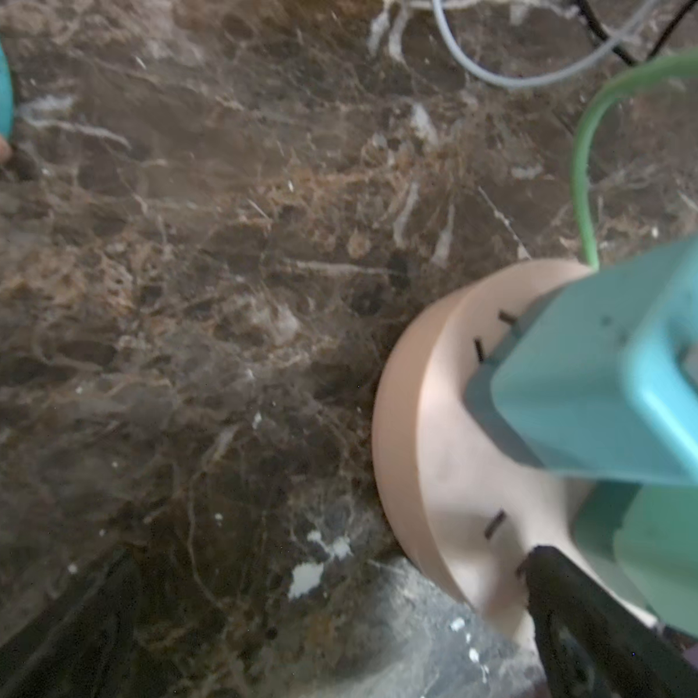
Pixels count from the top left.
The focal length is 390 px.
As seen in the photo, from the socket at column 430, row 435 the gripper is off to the left.
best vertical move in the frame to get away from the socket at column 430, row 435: down
